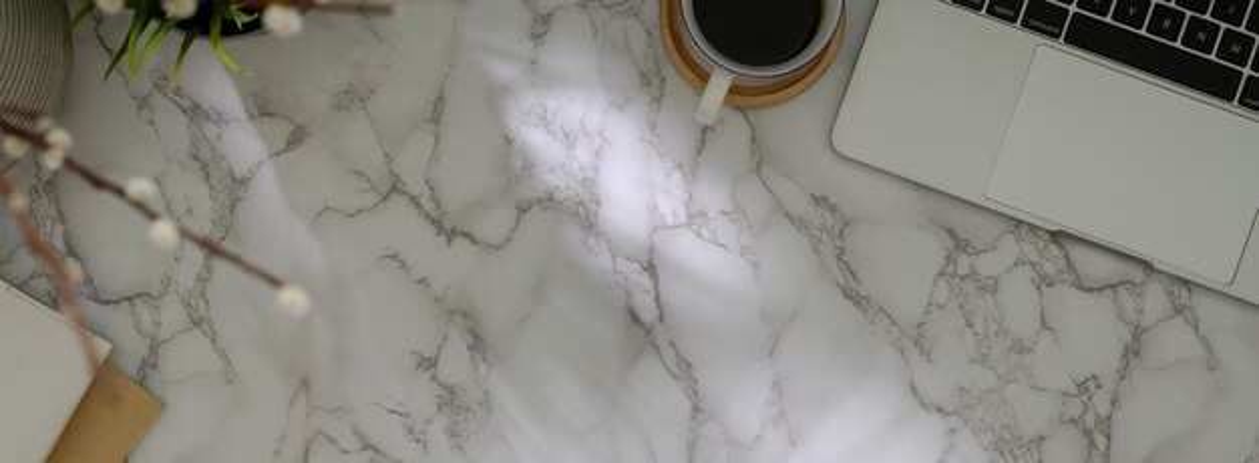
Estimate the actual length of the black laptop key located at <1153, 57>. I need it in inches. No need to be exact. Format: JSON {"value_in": 4}
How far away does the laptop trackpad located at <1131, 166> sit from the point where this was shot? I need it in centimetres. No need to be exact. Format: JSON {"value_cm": 107}
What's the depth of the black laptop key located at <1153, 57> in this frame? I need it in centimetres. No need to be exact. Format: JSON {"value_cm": 107}
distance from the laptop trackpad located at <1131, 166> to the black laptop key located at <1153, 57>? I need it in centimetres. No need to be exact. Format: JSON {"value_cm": 6}
